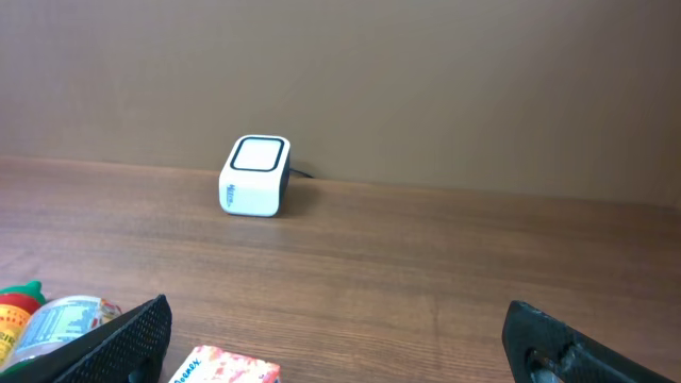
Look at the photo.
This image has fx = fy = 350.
gripper pushed 8 cm where it points... still short of the green lid at (29, 290)?
Yes

How far left or right should I steer the arm to line up with the green lid at (29, 290)?
Left by 27.7 cm

